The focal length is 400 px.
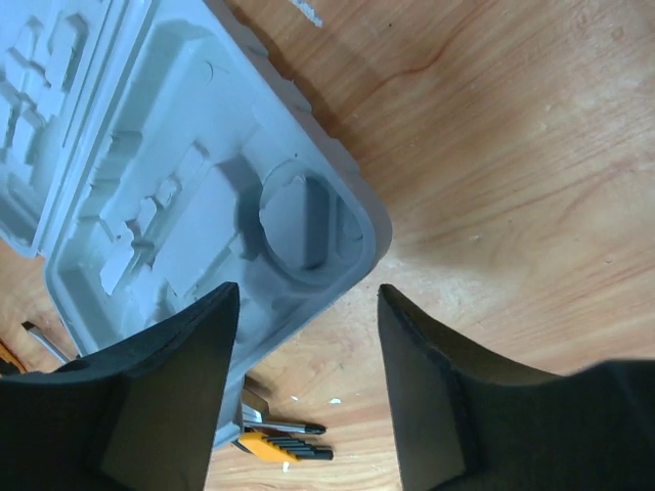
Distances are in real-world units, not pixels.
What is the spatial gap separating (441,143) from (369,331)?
91 millimetres

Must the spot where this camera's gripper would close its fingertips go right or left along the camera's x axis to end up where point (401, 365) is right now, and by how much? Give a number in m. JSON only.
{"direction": "right", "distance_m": 0.028}

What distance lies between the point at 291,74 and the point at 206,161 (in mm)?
48

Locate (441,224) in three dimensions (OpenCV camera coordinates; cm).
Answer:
(4.4, -0.7, 15.1)

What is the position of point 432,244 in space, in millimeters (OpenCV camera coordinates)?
(42, 1, 155)

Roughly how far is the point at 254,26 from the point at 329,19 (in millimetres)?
31

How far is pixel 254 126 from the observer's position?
0.143 m

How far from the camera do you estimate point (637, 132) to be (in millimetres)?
116

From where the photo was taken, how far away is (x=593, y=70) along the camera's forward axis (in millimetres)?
114

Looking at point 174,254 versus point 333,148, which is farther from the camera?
point 174,254

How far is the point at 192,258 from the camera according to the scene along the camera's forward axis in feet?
0.527

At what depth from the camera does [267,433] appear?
23.2 centimetres

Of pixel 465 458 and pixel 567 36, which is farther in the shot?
pixel 567 36

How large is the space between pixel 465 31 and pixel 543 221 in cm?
6.8

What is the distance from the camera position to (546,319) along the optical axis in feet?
0.489

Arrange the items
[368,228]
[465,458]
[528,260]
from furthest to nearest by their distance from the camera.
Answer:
[528,260] → [368,228] → [465,458]

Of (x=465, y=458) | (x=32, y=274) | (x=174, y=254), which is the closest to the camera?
(x=465, y=458)

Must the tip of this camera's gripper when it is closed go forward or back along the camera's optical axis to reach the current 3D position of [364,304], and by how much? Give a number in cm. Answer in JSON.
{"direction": "forward", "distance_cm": 3.1}

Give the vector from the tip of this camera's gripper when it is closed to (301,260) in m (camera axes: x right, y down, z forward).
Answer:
(-0.001, -0.014, -0.014)

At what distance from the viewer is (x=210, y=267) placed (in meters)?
0.158

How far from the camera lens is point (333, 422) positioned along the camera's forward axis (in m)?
0.220

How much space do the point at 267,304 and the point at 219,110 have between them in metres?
0.076

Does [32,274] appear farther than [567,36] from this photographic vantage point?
Yes

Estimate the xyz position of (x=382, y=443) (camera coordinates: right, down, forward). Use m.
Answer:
(0.031, 0.107, 0.212)

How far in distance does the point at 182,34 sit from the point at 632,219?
168mm

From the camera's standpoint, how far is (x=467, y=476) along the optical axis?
0.068 metres

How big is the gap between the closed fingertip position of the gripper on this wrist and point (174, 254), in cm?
6.1
